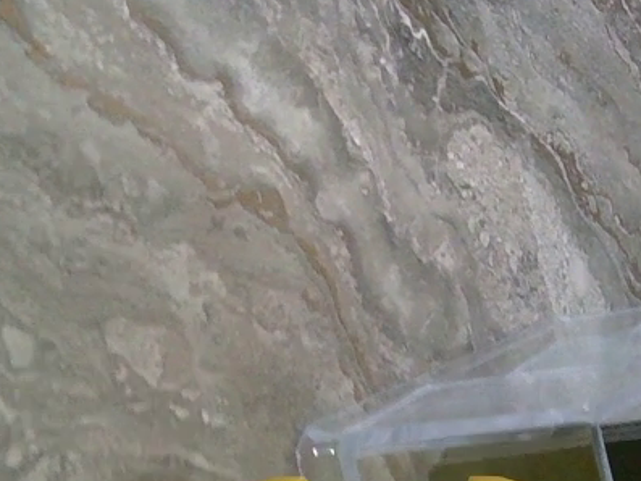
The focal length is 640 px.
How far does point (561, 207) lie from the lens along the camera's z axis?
184 millimetres

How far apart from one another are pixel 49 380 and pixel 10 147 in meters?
0.031

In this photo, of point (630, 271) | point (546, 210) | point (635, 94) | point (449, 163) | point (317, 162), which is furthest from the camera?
point (635, 94)

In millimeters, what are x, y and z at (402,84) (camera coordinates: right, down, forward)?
(19, -36, 146)

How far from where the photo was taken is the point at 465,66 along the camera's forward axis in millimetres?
165

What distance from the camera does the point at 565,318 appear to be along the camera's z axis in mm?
174

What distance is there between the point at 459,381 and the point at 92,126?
8.7cm

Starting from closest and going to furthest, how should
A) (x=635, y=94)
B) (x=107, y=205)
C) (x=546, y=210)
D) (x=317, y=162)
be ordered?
(x=107, y=205)
(x=317, y=162)
(x=546, y=210)
(x=635, y=94)

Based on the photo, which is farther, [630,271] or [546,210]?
[630,271]

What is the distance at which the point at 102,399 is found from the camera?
8.9 centimetres

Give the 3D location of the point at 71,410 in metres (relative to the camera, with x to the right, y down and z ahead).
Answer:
(-0.033, 0.023, 0.086)

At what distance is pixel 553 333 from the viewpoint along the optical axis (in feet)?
0.534

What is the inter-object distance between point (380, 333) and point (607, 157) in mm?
133

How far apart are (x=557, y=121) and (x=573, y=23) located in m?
0.047

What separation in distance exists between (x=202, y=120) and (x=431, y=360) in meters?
0.068

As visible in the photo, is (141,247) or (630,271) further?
(630,271)

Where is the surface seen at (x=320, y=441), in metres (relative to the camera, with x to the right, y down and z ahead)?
(0.000, 0.035, 0.110)

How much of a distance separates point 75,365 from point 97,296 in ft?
0.033

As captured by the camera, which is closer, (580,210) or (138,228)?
(138,228)

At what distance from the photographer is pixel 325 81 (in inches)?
5.11

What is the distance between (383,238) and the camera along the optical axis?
13.2 cm

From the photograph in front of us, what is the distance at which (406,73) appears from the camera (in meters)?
0.148

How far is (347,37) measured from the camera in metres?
0.137
